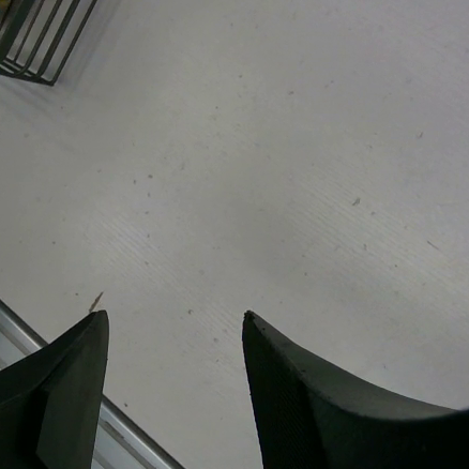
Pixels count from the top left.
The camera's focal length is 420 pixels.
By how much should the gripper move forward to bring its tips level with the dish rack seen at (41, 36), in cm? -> 32.0cm
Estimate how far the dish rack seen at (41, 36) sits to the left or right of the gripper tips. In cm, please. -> 12.4cm to the left
